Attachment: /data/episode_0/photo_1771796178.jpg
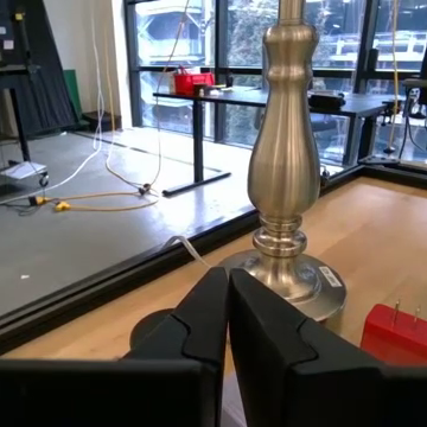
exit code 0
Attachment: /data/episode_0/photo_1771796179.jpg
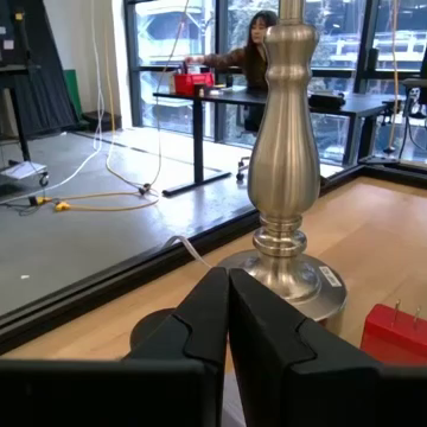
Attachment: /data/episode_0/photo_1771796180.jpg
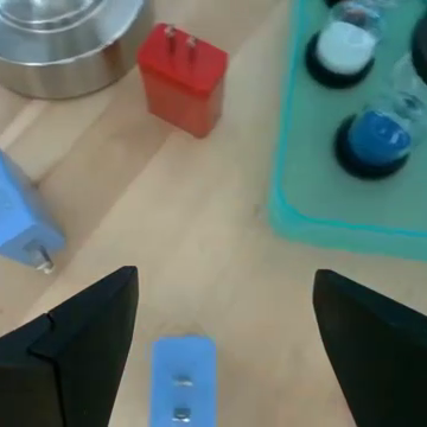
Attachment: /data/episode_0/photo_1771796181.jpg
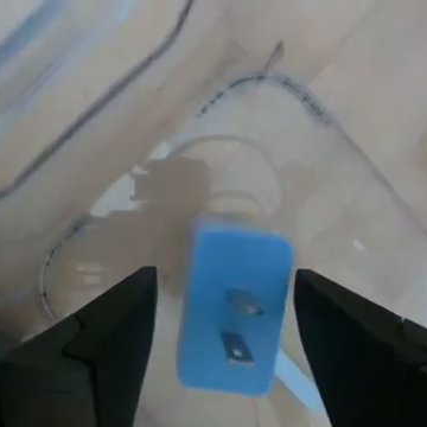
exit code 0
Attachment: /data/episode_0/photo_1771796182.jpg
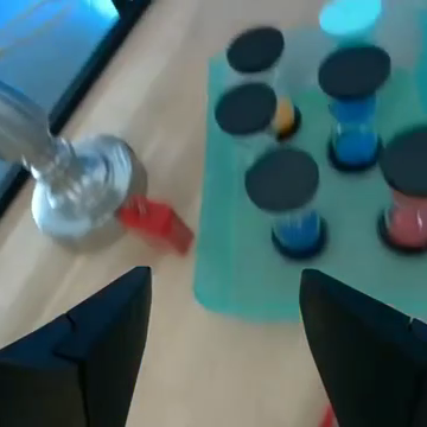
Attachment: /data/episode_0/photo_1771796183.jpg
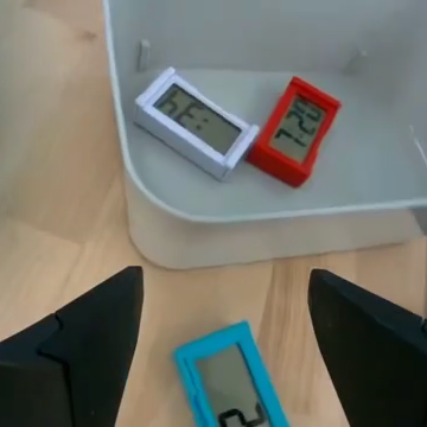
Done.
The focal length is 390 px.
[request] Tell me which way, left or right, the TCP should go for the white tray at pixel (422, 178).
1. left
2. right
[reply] 2. right
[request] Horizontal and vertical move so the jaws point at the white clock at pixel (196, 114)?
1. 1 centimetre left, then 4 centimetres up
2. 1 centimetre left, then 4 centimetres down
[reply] 1. 1 centimetre left, then 4 centimetres up
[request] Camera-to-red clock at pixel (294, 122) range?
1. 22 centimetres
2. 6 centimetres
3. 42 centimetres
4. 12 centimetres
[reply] 1. 22 centimetres
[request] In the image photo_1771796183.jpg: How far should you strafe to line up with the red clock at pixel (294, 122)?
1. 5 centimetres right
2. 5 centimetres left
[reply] 1. 5 centimetres right
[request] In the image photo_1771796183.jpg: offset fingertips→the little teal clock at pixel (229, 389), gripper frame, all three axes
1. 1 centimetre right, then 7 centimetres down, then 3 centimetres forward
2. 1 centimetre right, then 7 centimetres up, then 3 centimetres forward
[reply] 1. 1 centimetre right, then 7 centimetres down, then 3 centimetres forward
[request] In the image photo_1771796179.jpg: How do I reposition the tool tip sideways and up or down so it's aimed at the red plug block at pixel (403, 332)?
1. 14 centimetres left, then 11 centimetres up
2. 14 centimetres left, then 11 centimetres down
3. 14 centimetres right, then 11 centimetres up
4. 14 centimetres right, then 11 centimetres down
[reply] 4. 14 centimetres right, then 11 centimetres down
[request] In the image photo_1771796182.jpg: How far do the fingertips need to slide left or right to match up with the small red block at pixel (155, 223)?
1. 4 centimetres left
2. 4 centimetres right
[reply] 1. 4 centimetres left
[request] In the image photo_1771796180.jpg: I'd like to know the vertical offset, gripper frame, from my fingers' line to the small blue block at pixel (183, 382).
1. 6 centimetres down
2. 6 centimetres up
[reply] 1. 6 centimetres down
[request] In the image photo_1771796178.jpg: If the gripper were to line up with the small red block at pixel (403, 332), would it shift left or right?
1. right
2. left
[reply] 1. right
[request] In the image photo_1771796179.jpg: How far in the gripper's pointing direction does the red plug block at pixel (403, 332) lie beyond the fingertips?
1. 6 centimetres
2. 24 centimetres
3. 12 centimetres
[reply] 3. 12 centimetres
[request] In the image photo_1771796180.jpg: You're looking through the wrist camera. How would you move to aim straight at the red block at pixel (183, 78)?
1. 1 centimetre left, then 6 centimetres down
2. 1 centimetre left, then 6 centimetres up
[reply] 2. 1 centimetre left, then 6 centimetres up
